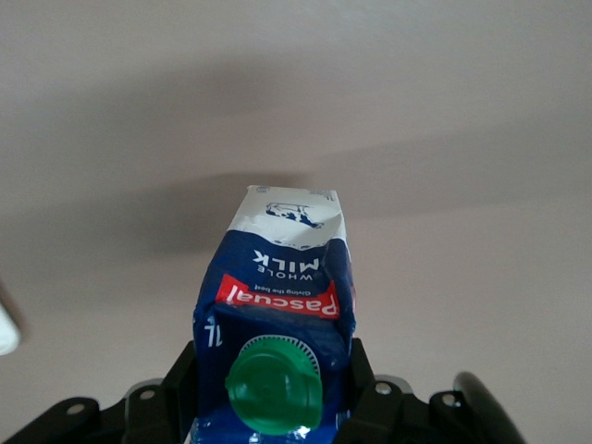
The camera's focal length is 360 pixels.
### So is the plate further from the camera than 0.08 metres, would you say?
not in this picture

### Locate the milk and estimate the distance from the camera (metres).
[282, 296], 0.163 metres

